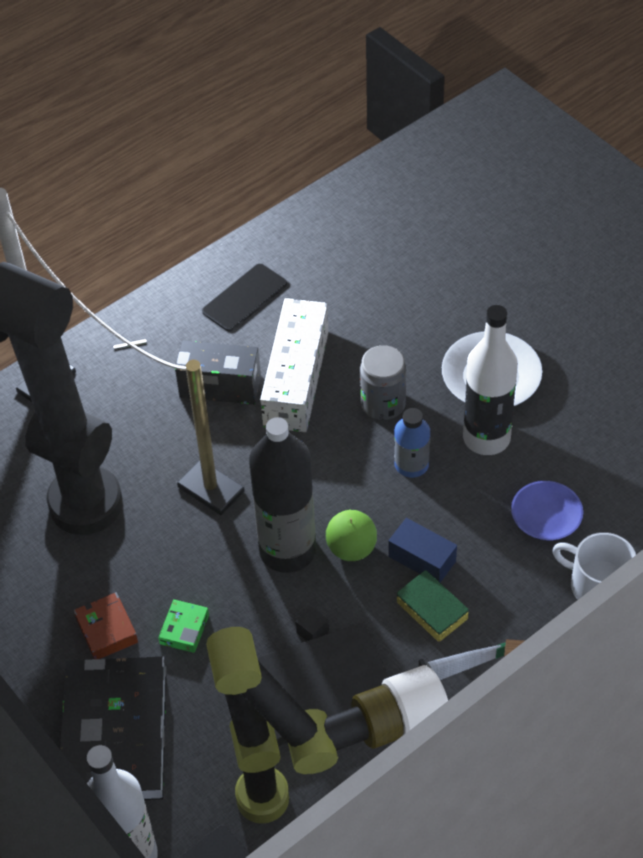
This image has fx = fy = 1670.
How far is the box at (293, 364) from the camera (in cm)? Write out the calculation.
Real span ≈ 8.1 cm
Opposite edges: (271, 360), (319, 370)
Span in the image = √((319 − 271)² + (370 − 360)²) = 49 px
Depth = focal length × real span ÷ span in the image = 1670 × 8.1 ÷ 49 = 276.1 cm
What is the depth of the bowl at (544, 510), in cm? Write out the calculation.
Real span ≈ 10.7 cm
Opposite edges: (511, 510), (582, 510)
Span in the image = 582 − 511 = 71 px
Depth = focal length × real span ÷ span in the image = 1670 × 10.7 ÷ 71 = 251.7 cm
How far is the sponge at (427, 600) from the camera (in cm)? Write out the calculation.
Real span ≈ 9.8 cm
Opposite edges: (408, 583), (456, 628)
Span in the image = √((456 − 408)² + (628 − 583)²) = 66 px
Depth = focal length × real span ÷ span in the image = 1670 × 9.8 ÷ 66 = 248.0 cm
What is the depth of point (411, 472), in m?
2.610
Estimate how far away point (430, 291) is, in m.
2.854
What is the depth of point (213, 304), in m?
2.840
